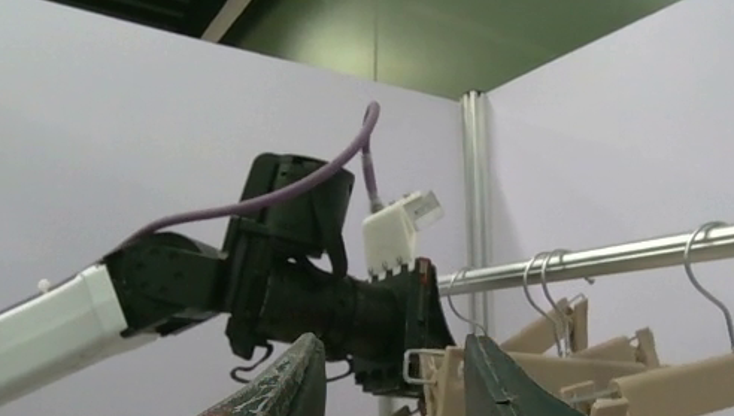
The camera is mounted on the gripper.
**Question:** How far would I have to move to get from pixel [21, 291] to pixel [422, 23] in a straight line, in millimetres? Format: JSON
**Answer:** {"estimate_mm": 1347}

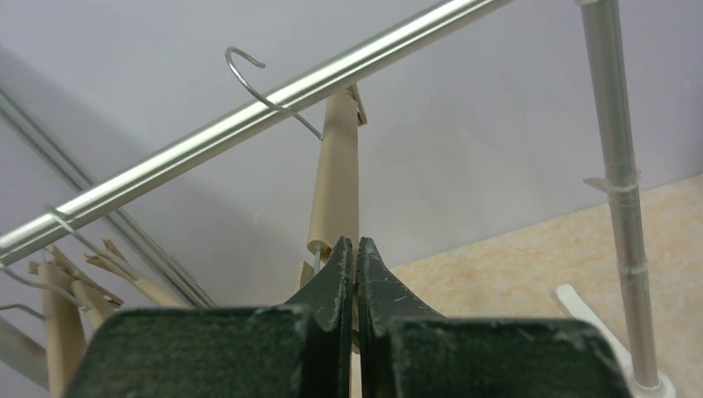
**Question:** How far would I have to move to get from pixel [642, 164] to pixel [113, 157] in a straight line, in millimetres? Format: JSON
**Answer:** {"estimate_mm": 1042}

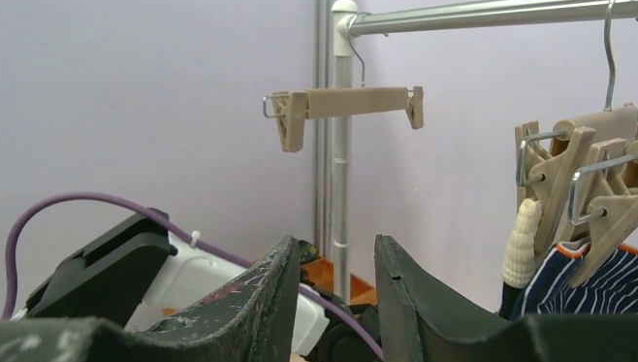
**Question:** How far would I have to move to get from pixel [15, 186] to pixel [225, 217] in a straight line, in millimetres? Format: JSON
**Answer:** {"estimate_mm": 352}

